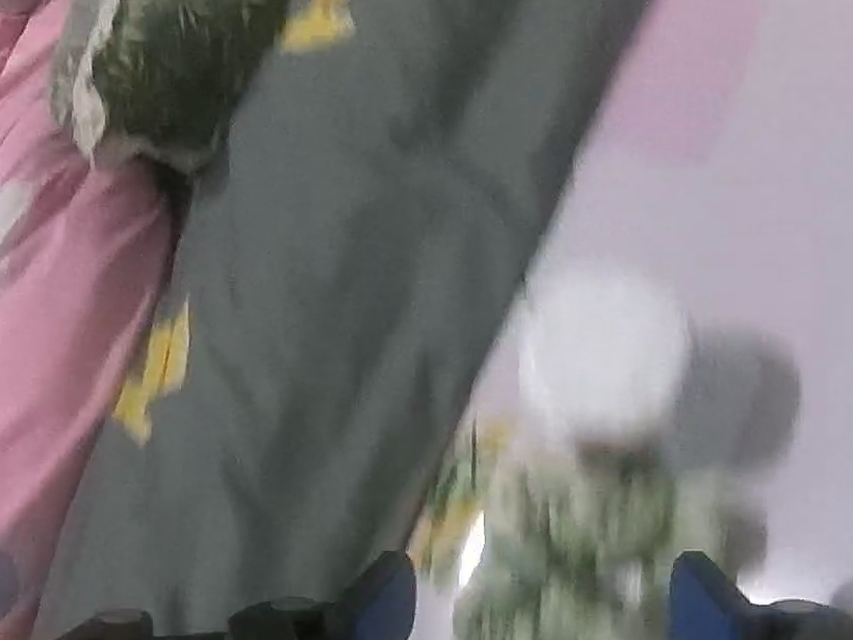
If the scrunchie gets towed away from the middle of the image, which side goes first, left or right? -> Right
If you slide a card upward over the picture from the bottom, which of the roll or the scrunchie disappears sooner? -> The scrunchie
